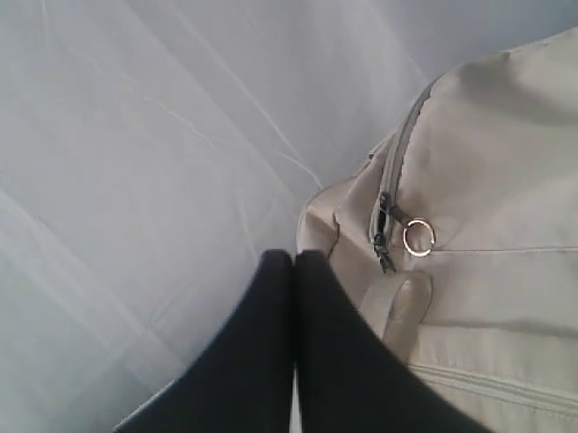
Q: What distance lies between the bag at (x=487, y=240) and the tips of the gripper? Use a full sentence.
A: From the fingertips, the distance to the bag comes to 14.1 inches.
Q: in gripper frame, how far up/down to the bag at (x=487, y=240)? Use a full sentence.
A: The up/down offset of the bag at (x=487, y=240) from the tool axis, in the gripper frame, is 6.1 inches down.
